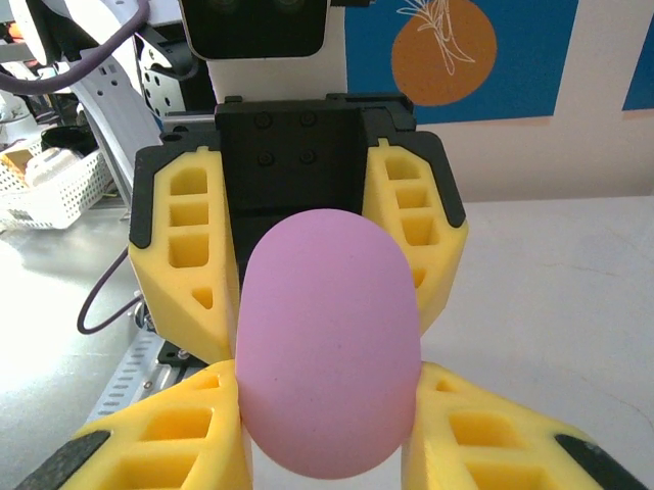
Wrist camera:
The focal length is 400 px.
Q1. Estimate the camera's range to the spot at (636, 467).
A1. The z-distance from the camera to the spot at (636, 467) is 34.1 centimetres.

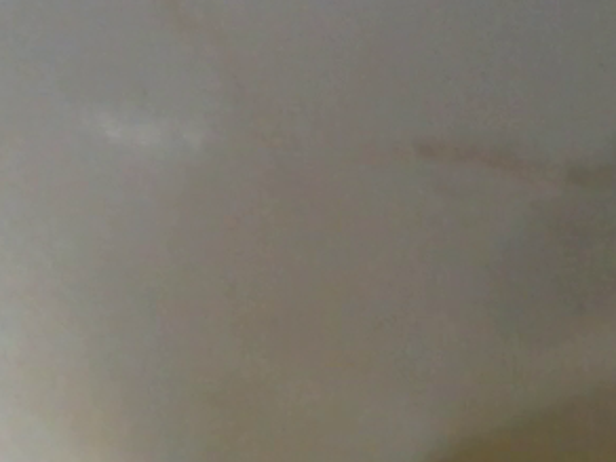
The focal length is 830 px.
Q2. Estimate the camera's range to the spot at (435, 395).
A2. The z-distance from the camera to the spot at (435, 395) is 8.0 centimetres.

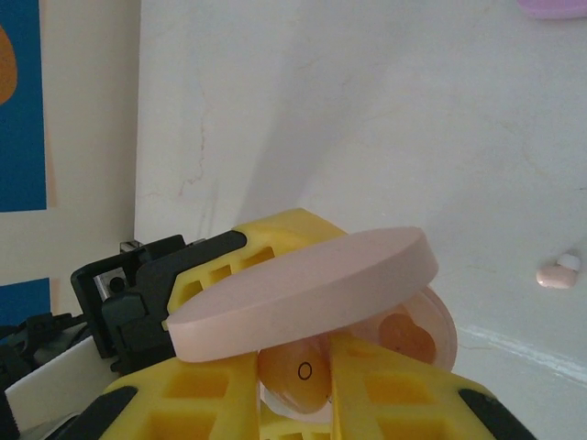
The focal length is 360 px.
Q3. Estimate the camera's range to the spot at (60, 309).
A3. The z-distance from the camera to the spot at (60, 309) is 65.9 centimetres.

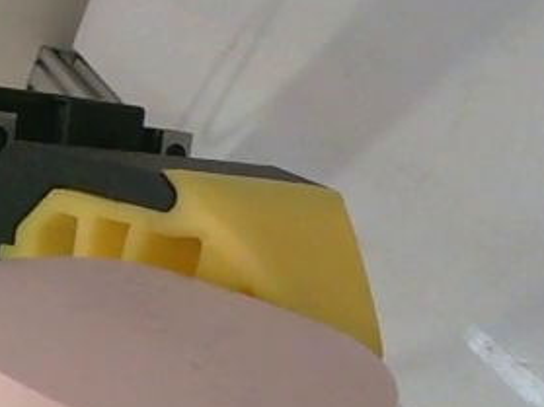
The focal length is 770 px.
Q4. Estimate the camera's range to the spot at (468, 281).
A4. The z-distance from the camera to the spot at (468, 281) is 40.2 centimetres.

